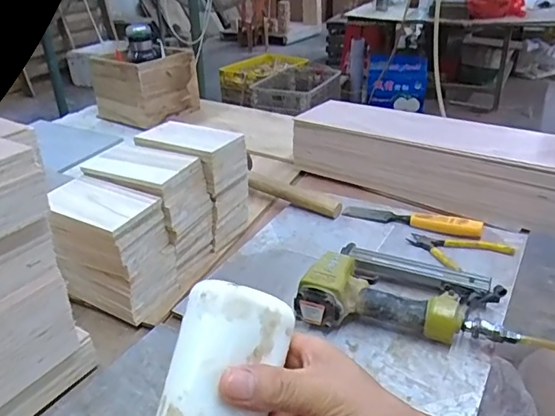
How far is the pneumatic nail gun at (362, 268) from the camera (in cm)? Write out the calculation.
Opposite edges: (320, 257), (498, 301)
Real size ≈ 24.4 cm
Size in pixels = sqrt((498 - 320)^2 + (301 - 257)^2) = 183 px
Focal length ≈ 490 px
Depth = focal length * real size / size in pixels = 490 * 24.4 / 183 = 65.3 cm
